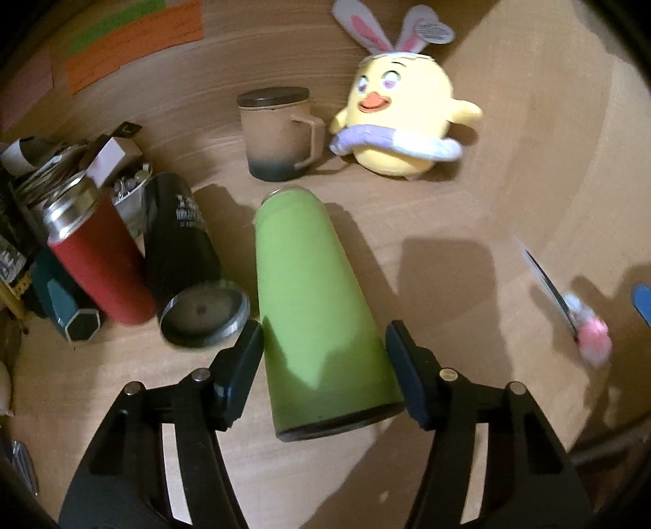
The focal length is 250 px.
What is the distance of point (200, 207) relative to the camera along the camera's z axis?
28.1cm

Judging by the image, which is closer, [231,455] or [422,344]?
[231,455]

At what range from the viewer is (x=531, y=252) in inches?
9.06

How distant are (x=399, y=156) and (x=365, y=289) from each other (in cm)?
16.5

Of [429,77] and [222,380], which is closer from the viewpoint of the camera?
[222,380]

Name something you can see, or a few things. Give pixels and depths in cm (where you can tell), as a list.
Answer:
- brown lidded mug [281, 134]: 25.9 cm
- red cup [98, 261]
- black cup [183, 261]: 14.0 cm
- green cup [313, 301]: 11.5 cm
- yellow plush chick [399, 126]: 24.1 cm

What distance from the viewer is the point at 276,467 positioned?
110 mm

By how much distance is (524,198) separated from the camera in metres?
0.223

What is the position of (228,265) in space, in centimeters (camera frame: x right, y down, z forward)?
(-8.9, 0.1, 21.7)

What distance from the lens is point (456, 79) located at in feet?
0.788

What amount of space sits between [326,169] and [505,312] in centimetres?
28.9

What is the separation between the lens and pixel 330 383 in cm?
8.7

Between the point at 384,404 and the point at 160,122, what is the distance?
39.4 cm

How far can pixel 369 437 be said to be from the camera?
0.407 ft

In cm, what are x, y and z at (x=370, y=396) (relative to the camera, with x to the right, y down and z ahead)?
(1.7, 5.0, 8.4)

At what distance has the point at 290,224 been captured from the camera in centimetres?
15.9

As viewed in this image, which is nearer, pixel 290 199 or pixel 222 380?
pixel 222 380

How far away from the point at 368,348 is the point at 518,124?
0.979 feet
